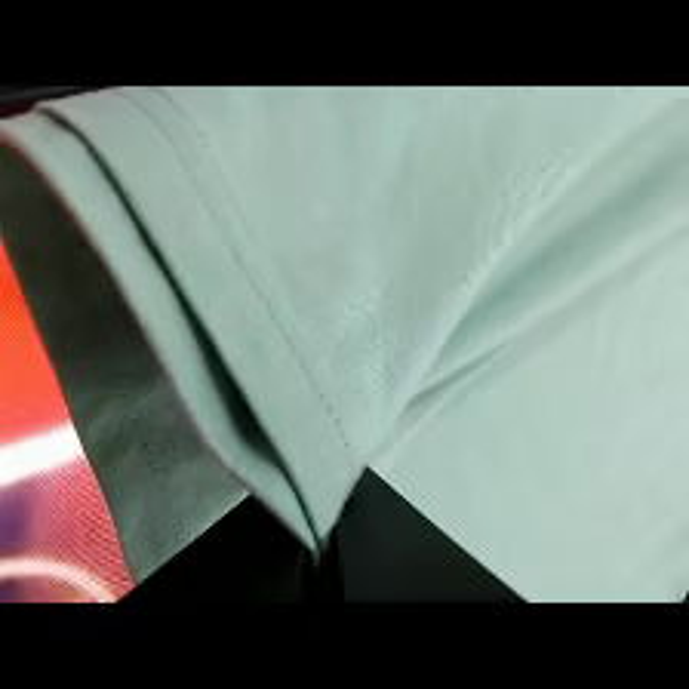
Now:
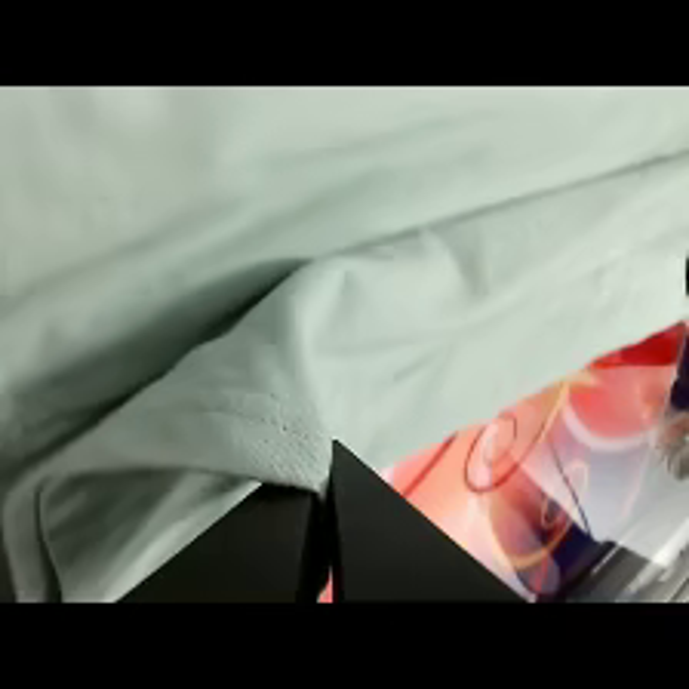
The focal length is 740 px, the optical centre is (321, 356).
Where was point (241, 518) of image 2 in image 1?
on the gripper
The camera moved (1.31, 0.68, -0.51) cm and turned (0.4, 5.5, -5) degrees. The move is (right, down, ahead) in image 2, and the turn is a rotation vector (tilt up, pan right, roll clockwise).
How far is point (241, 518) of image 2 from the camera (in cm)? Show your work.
In image 1: it moves with the camera, so can't triangulate
Depth by eye ≈ 13.0 cm
